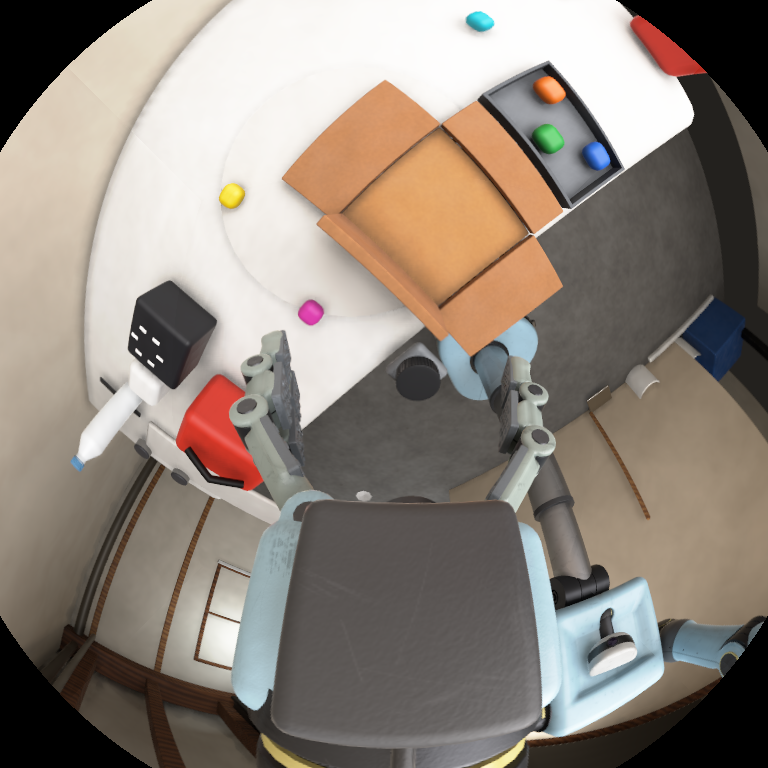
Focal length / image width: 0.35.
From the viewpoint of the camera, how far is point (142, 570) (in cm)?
121.7

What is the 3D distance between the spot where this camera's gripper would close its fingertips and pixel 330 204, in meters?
0.249

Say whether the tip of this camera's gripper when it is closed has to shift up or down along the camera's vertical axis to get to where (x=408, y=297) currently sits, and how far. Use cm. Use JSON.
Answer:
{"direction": "up", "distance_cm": 7.7}

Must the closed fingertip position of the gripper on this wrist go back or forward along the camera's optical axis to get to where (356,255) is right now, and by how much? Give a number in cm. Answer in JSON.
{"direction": "forward", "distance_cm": 9.3}

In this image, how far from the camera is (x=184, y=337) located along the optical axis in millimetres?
314

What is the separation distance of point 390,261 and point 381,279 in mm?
64

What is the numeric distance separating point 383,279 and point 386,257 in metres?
0.065

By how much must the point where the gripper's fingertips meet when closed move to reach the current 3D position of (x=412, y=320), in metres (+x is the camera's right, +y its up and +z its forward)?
(0.033, 0.083, 0.242)

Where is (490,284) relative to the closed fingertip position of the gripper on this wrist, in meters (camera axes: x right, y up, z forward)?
(0.132, 0.121, 0.175)

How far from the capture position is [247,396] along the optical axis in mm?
90

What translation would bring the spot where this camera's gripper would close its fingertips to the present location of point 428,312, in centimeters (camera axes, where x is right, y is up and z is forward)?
(3.8, 6.4, 12.7)

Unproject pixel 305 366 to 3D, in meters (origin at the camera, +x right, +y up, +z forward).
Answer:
(-0.131, 0.029, 0.439)

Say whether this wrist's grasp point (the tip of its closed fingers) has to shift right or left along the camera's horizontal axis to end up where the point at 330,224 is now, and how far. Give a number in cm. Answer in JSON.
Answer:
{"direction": "left", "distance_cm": 5.8}

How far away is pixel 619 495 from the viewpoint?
3.799ft

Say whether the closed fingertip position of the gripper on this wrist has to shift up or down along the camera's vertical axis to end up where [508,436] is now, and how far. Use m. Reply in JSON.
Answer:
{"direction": "down", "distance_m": 0.031}

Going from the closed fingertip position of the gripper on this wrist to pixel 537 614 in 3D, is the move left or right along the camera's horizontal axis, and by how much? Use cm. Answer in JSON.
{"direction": "right", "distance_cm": 2.1}

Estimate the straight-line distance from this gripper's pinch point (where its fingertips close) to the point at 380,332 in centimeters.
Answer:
26.1

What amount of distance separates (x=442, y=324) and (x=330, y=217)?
0.542ft

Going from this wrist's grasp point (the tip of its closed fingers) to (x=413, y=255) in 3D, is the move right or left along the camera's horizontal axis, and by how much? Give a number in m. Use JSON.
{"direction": "right", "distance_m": 0.029}

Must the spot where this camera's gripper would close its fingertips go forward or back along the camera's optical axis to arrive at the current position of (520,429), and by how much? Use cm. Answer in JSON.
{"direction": "back", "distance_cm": 4.8}
